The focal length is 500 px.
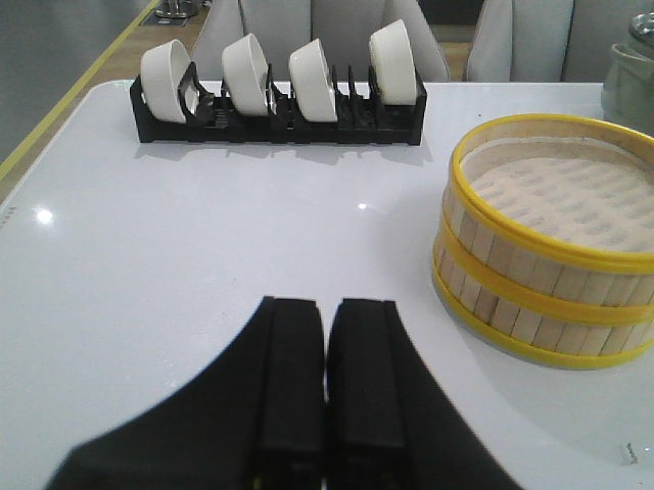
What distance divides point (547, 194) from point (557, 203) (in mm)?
15

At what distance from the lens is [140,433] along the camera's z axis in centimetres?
6.8

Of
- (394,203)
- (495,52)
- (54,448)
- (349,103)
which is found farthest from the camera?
(495,52)

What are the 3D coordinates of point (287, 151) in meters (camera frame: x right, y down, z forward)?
(-0.057, -0.100, 0.711)

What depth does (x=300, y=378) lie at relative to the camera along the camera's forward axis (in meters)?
0.09

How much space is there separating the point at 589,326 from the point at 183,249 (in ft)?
1.28

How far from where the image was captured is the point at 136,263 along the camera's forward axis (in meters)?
0.52

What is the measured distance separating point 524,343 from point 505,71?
73.4 centimetres

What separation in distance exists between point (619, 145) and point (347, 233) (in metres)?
0.29

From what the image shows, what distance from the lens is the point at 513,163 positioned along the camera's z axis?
51.2cm

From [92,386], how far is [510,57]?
0.95 m

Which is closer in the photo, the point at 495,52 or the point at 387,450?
the point at 387,450

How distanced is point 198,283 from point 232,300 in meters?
0.04

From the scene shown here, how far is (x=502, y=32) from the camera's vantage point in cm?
100.0

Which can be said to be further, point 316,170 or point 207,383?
point 316,170

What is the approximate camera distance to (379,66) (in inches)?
26.91

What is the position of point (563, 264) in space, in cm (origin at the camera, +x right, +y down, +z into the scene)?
(17.1, 3.1, 36.6)

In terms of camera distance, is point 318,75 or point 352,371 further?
point 318,75

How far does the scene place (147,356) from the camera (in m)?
0.43

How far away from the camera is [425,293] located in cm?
49.8

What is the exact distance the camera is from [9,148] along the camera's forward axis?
2218 millimetres

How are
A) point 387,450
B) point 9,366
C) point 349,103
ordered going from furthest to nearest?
point 349,103 → point 9,366 → point 387,450

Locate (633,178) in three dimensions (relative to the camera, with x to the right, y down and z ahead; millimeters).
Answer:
(293, -42, 485)
